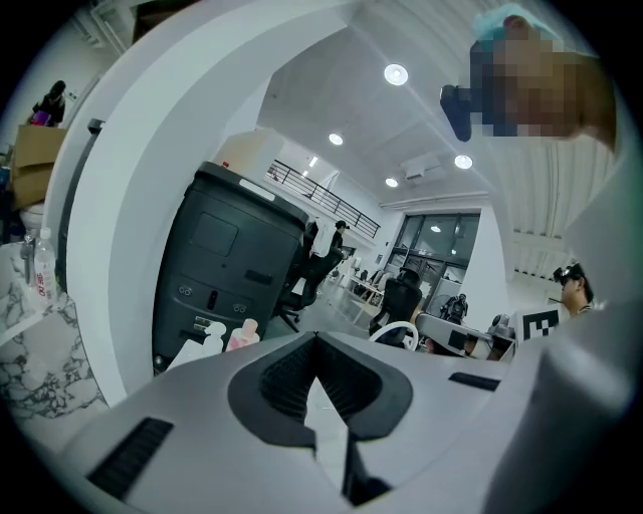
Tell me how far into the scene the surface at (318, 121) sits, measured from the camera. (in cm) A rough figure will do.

401 centimeters

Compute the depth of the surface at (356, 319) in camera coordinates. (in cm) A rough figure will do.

256 centimeters

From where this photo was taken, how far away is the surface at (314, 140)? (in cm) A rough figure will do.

480 centimeters

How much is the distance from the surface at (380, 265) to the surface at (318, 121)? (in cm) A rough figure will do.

578 centimeters

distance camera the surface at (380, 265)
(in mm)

5979 millimeters

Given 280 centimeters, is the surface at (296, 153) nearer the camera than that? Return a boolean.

false

